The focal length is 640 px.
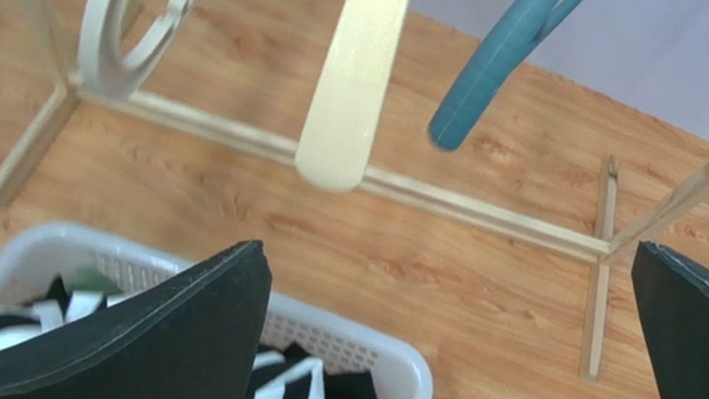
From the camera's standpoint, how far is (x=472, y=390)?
62.5 cm

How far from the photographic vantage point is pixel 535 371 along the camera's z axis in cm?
64.1

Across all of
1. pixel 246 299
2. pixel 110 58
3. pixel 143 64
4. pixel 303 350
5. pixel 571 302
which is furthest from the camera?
pixel 571 302

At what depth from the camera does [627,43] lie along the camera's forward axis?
2.379ft

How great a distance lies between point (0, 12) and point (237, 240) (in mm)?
363

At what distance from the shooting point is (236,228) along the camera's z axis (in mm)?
668

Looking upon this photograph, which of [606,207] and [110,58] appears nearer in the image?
[110,58]

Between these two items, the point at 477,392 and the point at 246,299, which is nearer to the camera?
the point at 246,299

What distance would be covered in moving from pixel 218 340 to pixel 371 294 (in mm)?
539

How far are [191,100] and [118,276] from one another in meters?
0.24

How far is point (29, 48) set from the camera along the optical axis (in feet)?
2.38

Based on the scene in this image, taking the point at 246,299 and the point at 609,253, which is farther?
the point at 609,253

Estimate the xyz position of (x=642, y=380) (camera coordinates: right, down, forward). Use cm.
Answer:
(30.7, 19.4, 65.1)

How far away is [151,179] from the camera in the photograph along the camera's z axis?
0.68 metres

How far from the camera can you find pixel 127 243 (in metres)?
0.54

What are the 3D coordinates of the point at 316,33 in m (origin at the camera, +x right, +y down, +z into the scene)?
(-0.043, -0.202, 0.789)

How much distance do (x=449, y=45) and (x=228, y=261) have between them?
724 mm

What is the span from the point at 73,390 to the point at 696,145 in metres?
0.87

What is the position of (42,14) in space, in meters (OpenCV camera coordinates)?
(-0.263, -0.159, 0.588)

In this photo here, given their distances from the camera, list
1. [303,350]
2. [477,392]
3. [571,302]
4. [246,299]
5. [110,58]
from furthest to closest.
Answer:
[571,302], [477,392], [303,350], [110,58], [246,299]

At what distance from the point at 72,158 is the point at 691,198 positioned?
1.934ft

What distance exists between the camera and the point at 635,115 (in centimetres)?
80.4

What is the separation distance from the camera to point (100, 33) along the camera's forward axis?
0.23 m
